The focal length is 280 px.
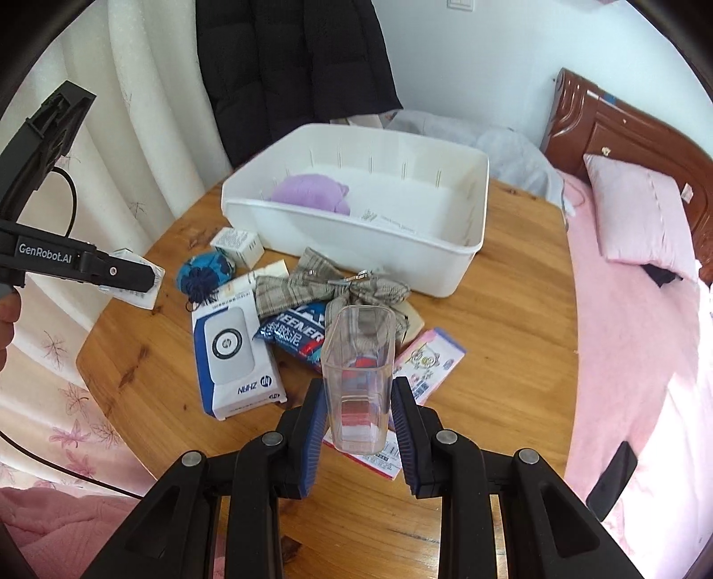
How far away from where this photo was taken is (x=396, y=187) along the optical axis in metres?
0.410

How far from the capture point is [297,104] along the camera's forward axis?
1.563 ft

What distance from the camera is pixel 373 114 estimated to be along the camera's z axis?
1.629 feet

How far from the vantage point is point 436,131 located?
60.3 cm

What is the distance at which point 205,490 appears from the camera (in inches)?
2.18

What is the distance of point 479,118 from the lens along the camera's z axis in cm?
71.8

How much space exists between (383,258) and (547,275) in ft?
0.798

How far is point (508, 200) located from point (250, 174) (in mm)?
424

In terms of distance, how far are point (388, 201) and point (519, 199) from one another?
0.253 meters

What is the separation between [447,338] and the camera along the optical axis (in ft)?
0.814

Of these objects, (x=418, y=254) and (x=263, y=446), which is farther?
(x=418, y=254)

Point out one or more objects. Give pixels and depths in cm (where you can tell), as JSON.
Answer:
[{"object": "HP box", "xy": [232, 352], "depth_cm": 23.4}, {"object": "pink bed", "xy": [642, 312]}, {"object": "clear plastic cup", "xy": [359, 374]}]

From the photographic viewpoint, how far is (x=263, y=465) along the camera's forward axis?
6.3 centimetres

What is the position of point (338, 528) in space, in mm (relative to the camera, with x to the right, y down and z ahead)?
(-20, 182, 179)

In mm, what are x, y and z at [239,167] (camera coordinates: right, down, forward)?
(-280, -330, 516)

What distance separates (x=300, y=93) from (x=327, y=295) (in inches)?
20.64

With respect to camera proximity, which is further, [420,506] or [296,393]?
[296,393]

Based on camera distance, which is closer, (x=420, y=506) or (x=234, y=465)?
(x=234, y=465)
